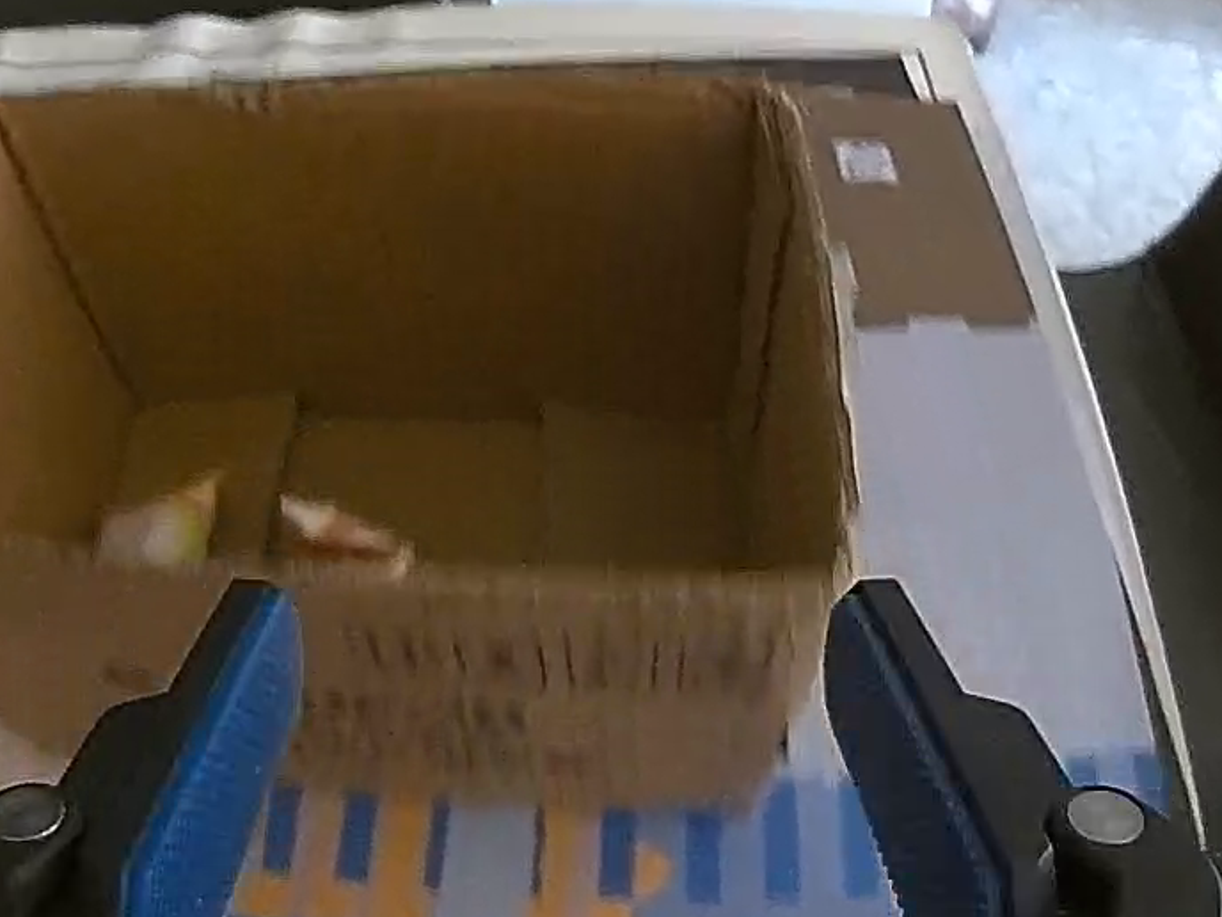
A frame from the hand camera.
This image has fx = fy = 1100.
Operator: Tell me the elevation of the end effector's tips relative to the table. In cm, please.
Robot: 19.5
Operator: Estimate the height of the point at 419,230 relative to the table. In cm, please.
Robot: 10.2
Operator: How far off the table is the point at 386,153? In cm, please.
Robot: 13.2
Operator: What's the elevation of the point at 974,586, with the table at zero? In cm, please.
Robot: 0.0
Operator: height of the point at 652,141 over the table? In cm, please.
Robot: 13.5
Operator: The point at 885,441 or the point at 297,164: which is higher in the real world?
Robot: point at 297,164
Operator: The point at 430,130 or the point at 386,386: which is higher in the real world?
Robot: point at 430,130
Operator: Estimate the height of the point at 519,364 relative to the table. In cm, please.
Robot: 4.1
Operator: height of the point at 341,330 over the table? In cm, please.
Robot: 5.6
